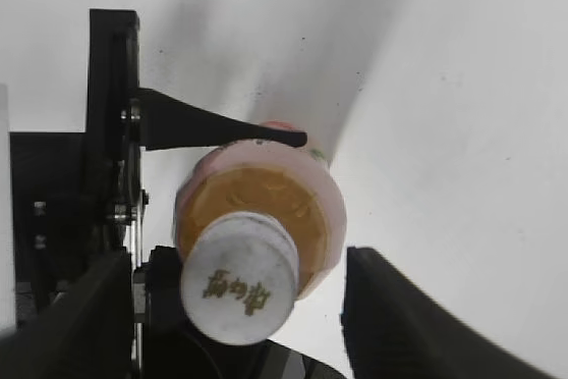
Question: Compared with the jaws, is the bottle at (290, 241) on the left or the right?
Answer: That's right.

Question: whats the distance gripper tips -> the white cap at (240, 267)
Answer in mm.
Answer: roughly 5 millimetres

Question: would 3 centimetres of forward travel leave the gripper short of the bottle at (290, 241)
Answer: No.

